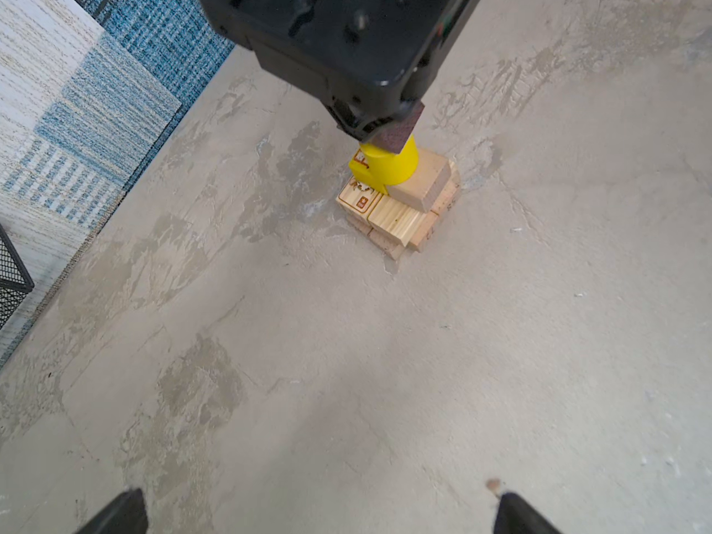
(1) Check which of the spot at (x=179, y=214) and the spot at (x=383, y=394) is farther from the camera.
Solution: spot at (x=179, y=214)
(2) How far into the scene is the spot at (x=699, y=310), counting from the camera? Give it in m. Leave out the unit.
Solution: 0.220
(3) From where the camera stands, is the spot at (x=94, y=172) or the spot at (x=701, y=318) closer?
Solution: spot at (x=701, y=318)
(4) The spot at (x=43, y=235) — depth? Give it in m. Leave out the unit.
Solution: 0.419
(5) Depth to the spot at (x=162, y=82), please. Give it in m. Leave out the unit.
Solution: 0.440
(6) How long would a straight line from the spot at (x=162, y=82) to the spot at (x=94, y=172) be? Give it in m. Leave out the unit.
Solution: 0.135
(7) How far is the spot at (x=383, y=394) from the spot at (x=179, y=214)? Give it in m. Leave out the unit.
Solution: 0.283
